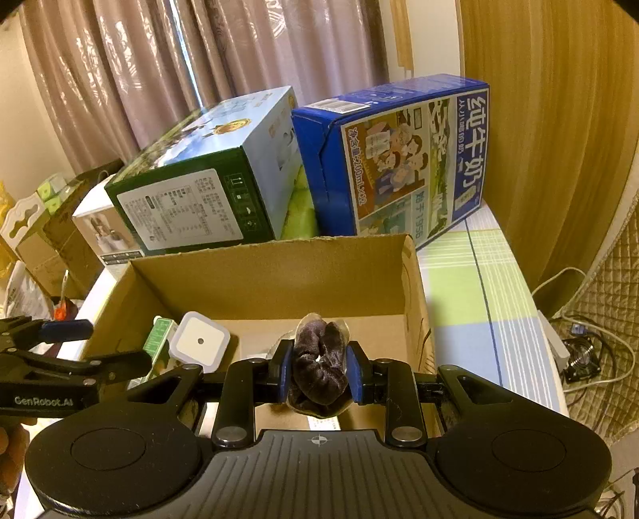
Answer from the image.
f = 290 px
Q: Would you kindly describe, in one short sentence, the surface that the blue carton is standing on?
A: It is standing on a table covered with a checked cloth in green, blue and white.
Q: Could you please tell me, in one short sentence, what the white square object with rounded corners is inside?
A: The white square object is inside an open cardboard box.
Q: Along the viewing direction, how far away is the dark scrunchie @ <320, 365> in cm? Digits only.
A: 12.0
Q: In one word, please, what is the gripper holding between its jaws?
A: Scrunchie
